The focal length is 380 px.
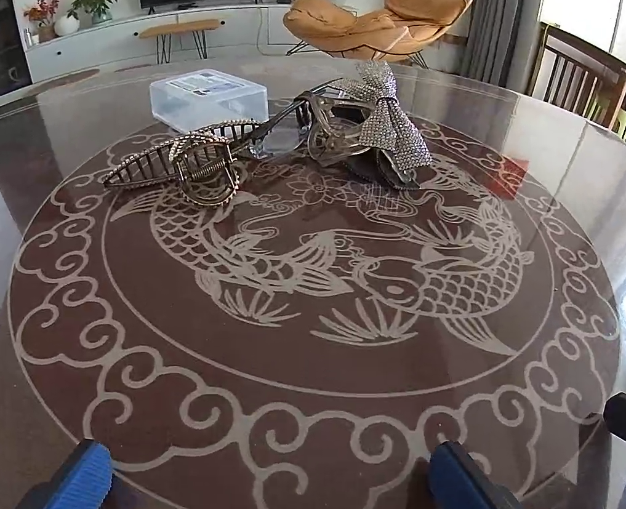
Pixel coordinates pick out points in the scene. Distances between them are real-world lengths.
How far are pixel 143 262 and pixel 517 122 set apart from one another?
17.04 inches

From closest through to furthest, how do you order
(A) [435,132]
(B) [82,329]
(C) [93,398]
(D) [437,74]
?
1. (C) [93,398]
2. (B) [82,329]
3. (A) [435,132]
4. (D) [437,74]

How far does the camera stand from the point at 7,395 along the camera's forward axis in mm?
105

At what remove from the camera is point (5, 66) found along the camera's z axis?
6.714ft

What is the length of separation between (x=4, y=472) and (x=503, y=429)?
187 millimetres

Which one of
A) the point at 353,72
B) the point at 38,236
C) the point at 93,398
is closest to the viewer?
the point at 93,398

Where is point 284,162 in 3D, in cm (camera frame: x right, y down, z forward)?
(-1.7, -5.9, 23.7)

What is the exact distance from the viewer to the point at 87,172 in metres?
0.226

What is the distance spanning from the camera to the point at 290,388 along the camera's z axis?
12.4 centimetres

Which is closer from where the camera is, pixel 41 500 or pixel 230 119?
pixel 41 500

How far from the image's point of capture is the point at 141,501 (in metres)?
0.088

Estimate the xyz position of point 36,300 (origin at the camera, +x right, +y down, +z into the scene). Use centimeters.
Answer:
(-12.8, 1.5, 14.2)

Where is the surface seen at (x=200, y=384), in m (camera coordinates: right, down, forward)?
(-0.039, 0.044, 0.121)

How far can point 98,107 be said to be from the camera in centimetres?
32.8

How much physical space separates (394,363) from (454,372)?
2.5cm

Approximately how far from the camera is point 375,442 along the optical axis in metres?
0.112

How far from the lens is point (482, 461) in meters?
0.108

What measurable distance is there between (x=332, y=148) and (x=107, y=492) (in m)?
0.204

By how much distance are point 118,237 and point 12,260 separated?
0.067m

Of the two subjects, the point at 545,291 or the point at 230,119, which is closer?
the point at 545,291

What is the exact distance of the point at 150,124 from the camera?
0.284 metres

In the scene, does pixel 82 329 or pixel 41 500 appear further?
pixel 82 329

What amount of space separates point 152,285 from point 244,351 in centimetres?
5.4
